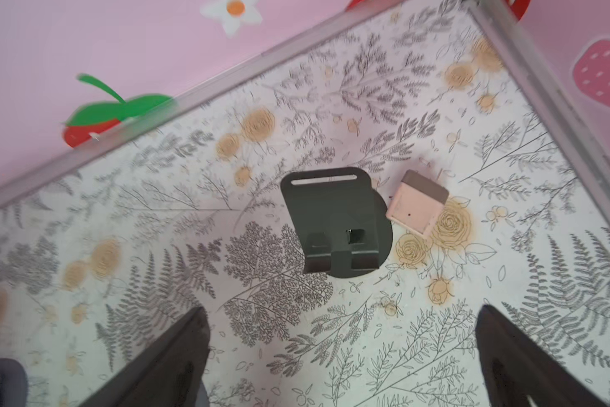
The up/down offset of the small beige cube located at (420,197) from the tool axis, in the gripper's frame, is 4.6 cm down.
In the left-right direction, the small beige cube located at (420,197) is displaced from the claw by 7.0 cm to the right.
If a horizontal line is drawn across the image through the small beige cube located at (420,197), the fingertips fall below it.
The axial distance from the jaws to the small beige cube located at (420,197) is 14.2 cm.
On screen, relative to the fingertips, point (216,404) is lower.
